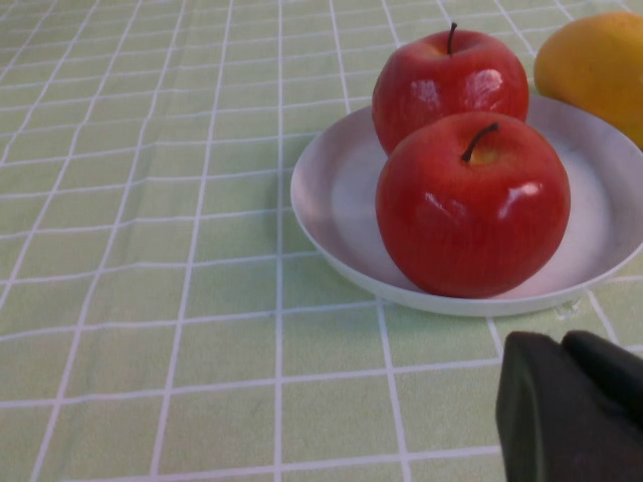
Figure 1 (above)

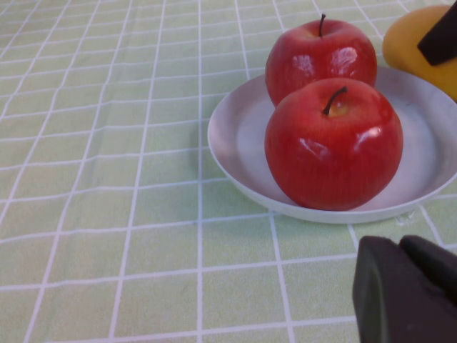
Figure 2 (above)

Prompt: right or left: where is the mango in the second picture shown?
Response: right

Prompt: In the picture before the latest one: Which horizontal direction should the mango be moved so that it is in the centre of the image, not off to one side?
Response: left

